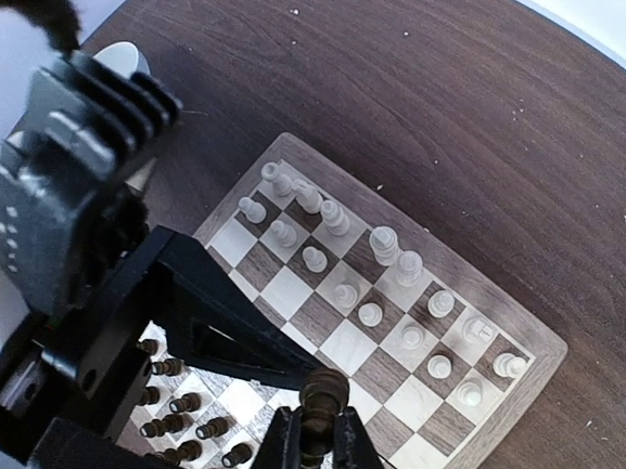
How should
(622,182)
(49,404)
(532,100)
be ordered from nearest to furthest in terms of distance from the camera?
(49,404) → (622,182) → (532,100)

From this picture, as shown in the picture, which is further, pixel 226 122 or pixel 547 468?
pixel 226 122

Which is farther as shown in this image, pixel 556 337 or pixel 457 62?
pixel 457 62

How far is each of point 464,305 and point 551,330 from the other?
69 mm

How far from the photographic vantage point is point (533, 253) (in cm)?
25.5

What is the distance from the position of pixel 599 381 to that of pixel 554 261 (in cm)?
10.7

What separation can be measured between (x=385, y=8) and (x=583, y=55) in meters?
0.225

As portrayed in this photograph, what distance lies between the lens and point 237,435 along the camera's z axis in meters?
0.250

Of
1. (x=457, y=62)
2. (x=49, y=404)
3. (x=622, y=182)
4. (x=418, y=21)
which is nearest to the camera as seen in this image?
(x=49, y=404)

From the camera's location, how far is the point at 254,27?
39.3cm

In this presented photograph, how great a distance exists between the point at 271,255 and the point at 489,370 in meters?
0.182

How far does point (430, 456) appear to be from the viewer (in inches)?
8.43

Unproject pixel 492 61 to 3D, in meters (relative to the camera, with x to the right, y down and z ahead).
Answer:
(0.177, -0.170, 0.306)

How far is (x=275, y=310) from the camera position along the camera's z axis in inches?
10.62

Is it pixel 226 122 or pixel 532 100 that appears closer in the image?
pixel 532 100

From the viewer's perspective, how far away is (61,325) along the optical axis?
9.2 cm

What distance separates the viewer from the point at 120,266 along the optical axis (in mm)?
116

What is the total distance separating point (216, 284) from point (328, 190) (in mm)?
170

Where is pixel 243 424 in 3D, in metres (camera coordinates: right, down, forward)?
(-0.052, 0.144, 0.252)

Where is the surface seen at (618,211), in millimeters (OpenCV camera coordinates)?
(263, -17, 241)

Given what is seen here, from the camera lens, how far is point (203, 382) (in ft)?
0.879

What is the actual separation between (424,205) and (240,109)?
8.22 inches

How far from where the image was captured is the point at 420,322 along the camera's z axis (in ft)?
0.795
